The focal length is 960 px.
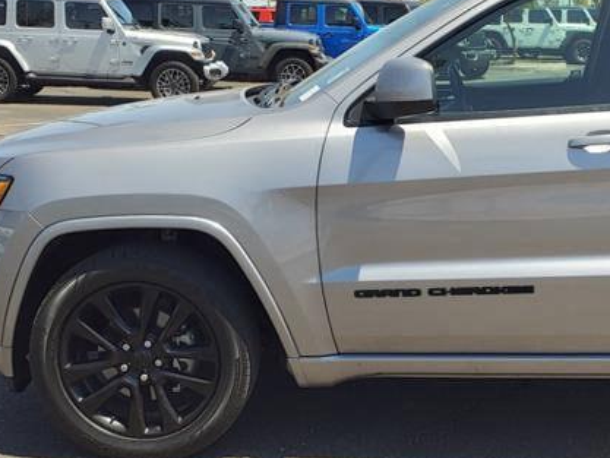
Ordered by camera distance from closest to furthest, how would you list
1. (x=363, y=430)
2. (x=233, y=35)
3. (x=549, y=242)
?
(x=549, y=242) < (x=363, y=430) < (x=233, y=35)

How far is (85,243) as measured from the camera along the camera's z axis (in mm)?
3584

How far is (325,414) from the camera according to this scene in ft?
13.2

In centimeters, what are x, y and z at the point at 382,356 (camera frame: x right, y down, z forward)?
(28, 45, 339)

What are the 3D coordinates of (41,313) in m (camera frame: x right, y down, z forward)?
(-0.95, 0.31, 3.50)

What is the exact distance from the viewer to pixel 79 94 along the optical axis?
2107cm

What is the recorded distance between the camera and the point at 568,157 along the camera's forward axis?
10.4ft

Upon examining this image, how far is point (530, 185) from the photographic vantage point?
3.18 m

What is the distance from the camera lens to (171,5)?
66.1 ft

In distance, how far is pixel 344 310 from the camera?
334 centimetres

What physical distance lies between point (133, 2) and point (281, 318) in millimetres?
18010

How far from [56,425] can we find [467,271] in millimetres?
1626

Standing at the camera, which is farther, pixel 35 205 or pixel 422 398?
pixel 422 398

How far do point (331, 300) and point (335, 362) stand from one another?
0.24 metres

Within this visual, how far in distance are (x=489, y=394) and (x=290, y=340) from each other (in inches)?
47.2

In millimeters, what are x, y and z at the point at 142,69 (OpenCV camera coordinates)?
(-2883, -2834, 17377)

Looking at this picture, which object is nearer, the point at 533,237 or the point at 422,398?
the point at 533,237

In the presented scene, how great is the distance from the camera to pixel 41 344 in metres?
3.52

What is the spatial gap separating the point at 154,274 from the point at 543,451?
1.60 meters

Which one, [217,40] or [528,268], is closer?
[528,268]

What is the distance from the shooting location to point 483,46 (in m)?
3.41

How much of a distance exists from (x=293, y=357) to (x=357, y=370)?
0.24 m

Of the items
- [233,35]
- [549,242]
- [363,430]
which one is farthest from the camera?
[233,35]
